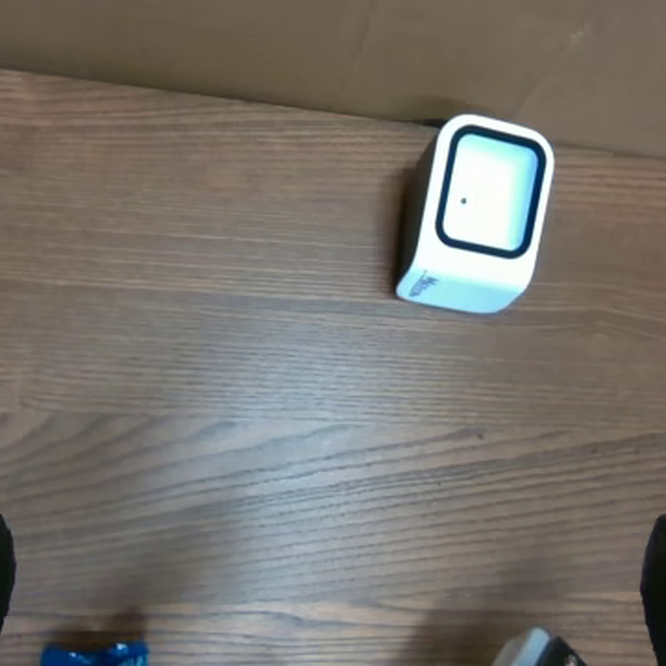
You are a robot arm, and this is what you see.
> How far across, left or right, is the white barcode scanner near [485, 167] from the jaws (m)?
Around 0.114 meters to the right.
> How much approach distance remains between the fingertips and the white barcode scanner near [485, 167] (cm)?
Roughly 35.4 centimeters ahead of the tips.
